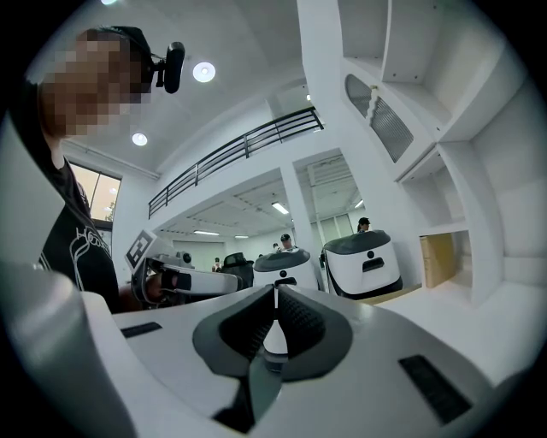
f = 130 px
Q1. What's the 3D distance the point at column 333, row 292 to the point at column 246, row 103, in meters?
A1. roughly 4.298 m

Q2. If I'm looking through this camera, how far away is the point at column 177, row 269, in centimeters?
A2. roughly 13.6 cm

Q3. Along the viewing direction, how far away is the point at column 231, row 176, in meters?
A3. roughly 2.283 m

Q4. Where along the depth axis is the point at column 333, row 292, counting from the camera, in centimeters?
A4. roughly 94.1 cm

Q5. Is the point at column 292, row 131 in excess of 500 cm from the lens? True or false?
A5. false

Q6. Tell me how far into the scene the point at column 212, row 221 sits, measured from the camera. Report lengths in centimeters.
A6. roughly 430.7 cm

